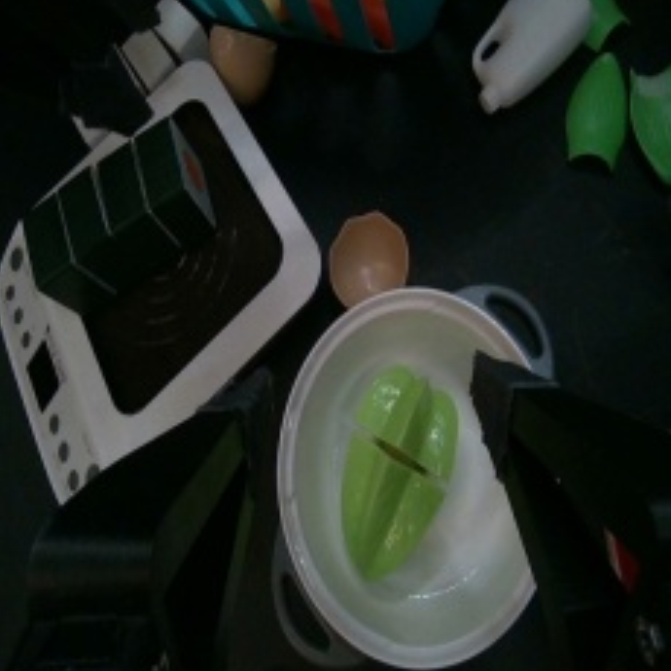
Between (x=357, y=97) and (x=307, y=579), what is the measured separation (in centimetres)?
23.3

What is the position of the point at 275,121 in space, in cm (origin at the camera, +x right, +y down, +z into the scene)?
(-4.2, -11.3, 32.3)

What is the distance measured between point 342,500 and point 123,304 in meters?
0.16

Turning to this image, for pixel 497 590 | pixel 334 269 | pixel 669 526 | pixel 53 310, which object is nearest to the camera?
pixel 669 526

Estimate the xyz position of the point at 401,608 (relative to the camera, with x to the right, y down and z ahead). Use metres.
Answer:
(0.029, 0.090, 0.202)

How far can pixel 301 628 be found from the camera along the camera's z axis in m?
0.24

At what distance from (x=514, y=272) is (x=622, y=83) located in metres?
0.11

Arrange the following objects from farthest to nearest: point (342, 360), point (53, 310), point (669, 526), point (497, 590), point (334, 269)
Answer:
point (53, 310) → point (334, 269) → point (342, 360) → point (497, 590) → point (669, 526)

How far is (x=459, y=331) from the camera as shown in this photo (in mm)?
214

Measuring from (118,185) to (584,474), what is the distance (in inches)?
10.05

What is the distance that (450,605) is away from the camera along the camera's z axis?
19.4 cm

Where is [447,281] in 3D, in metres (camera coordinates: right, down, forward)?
(0.066, -0.024, 0.266)

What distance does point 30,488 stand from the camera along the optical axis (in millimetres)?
301

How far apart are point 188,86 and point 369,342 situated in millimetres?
192

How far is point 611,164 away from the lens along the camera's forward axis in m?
0.25

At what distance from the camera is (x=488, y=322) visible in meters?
0.20

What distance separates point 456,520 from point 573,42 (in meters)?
0.22

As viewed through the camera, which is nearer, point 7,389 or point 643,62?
point 643,62

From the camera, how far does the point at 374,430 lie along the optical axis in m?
0.22

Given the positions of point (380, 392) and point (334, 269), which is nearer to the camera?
point (380, 392)

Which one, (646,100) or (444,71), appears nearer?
(646,100)

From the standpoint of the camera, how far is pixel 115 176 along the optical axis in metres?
0.26

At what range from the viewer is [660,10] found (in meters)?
0.28
